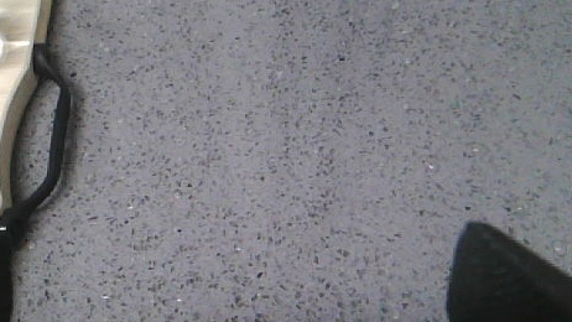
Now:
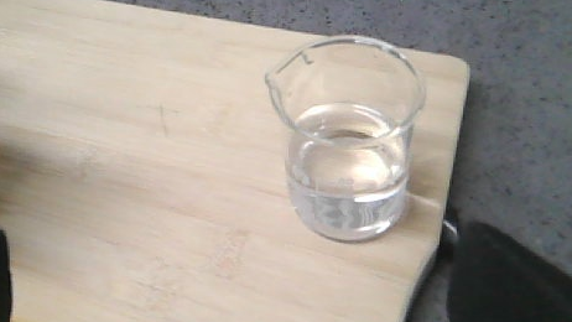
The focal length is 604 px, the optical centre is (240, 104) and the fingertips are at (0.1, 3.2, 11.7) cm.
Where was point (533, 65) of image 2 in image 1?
out of view
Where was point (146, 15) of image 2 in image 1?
out of view
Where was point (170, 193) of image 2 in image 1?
out of view
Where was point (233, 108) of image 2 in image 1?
out of view
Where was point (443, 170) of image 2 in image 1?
[30, 20]
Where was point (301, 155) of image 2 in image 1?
out of view
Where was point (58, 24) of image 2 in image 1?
out of view
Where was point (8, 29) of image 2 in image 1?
out of view
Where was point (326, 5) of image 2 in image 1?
out of view
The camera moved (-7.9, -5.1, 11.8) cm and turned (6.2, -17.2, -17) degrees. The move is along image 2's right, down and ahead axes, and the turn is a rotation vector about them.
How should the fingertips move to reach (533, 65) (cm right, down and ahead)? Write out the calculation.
Match in image 1: out of view, so can't triangulate
Depth by eye ≈ 29.7 cm
Right of the camera ≈ 14.2 cm
Down from the camera ≈ -1.9 cm
Offset = (right, down, depth) − fingertips = (14.2, -1.9, 29.7) − (0.1, 3.2, 11.7) = (14.1, -5.1, 18.0) cm
Is that point where the fingertips would close? no
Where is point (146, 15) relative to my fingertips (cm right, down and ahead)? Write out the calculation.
Match in image 1: out of view, so can't triangulate
Depth by eye ≈ 32.9 cm
Right of the camera = (x − centre x) × depth / focal length = (146 − 240) × 32.9 / 604 = -5.1 cm
Down from the camera = (y − centre y) × depth / focal length = (15 − 104) × 32.9 / 604 = -4.8 cm
Offset = (right, down, depth) − fingertips = (-5.1, -4.8, 32.9) − (0.1, 3.2, 11.7) = (-5.2, -8.0, 21.2) cm
Is that point where the fingertips would close? no
